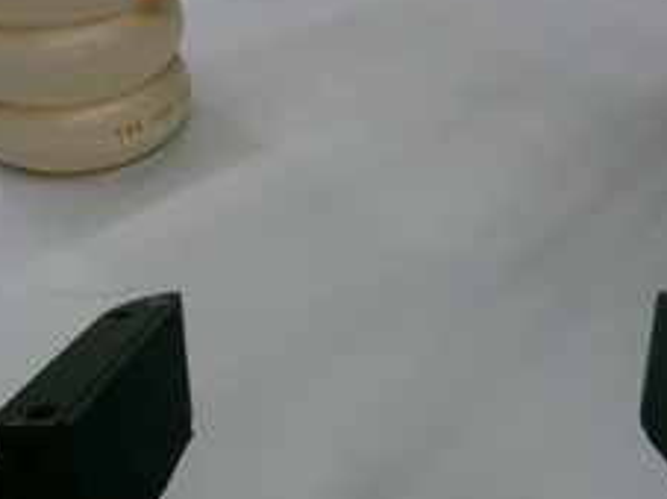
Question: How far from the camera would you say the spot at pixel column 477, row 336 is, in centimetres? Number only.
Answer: 22.7

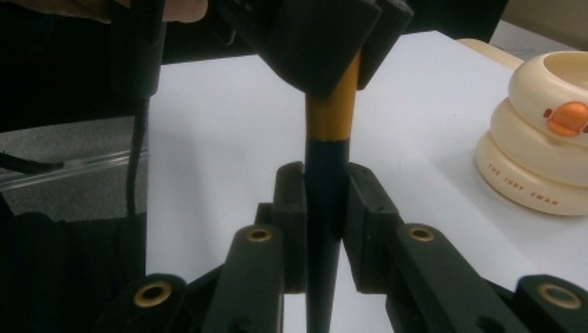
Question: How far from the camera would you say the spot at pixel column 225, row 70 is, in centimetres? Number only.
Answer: 42.6

